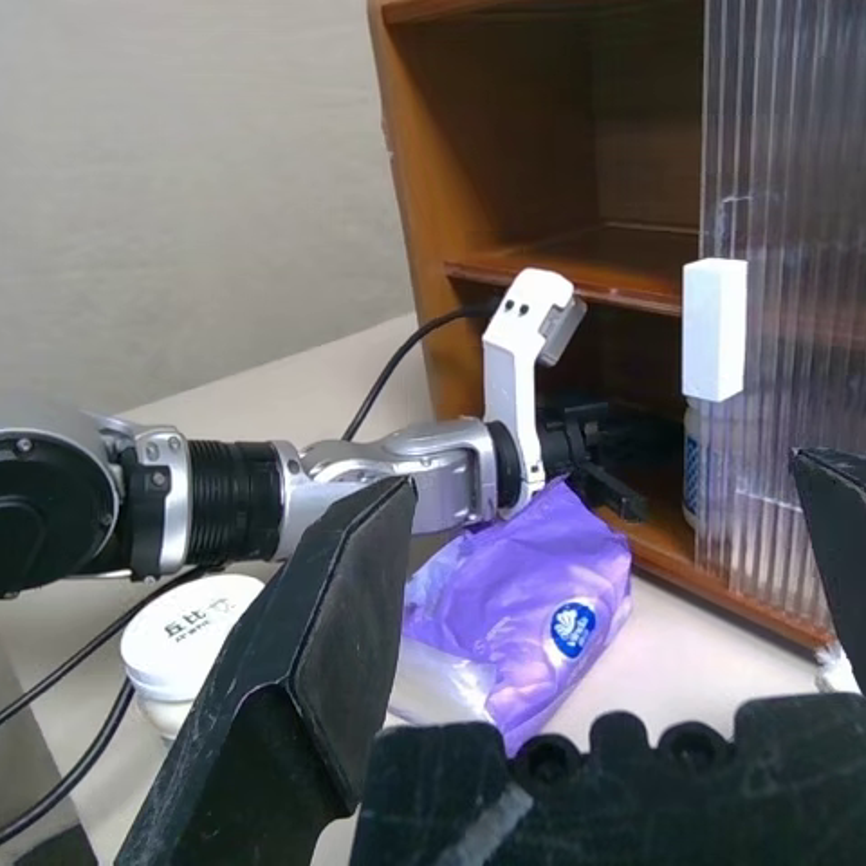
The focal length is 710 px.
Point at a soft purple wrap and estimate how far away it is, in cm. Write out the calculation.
Location: (525, 596)
Edge pixels: (466, 534), (587, 668)
Apparent size = √((587 − 466)² + (668 − 534)²) = 181 px
Real size ≈ 8.3 cm
Distance = focal length × real size / apparent size = 710 × 8.3 / 181 = 32.6 cm
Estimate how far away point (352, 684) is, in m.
0.08
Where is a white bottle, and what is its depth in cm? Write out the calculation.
Location: (175, 635)
Edge pixels: (138, 704), (213, 576)
Apparent size = √((213 − 138)² + (704 − 576)²) = 148 px
Real size ≈ 5.3 cm
Distance = focal length × real size / apparent size = 710 × 5.3 / 148 = 25.4 cm
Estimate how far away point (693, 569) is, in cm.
37.7
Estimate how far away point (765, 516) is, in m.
0.34
